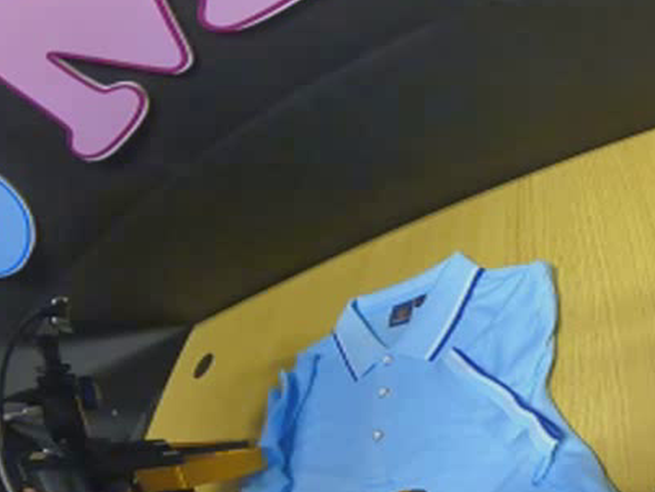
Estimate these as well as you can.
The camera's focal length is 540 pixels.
the depth at the spot at pixel [320, 474]? Use a full sentence.
Answer: From the look of it, the spot at pixel [320, 474] is 43cm from the camera.
the depth at the spot at pixel [160, 326]? Use a full sentence.
Answer: From the look of it, the spot at pixel [160, 326] is 85cm from the camera.
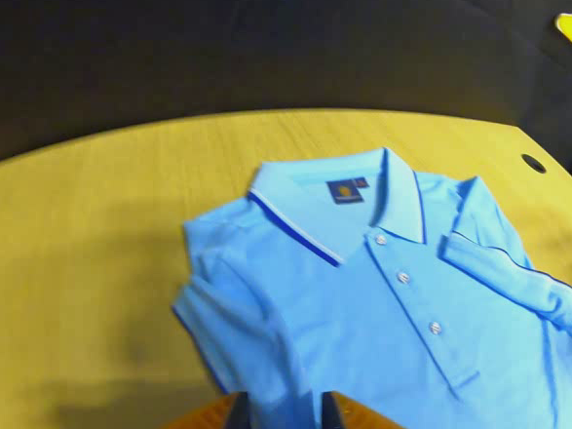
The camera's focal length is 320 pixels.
the depth at the wooden table near [59, 290]? Use a full sentence.
Answer: From the look of it, the wooden table near [59, 290] is 19cm from the camera.
the depth at the spot at pixel [77, 184]? Use a full sentence.
Answer: From the look of it, the spot at pixel [77, 184] is 27cm from the camera.
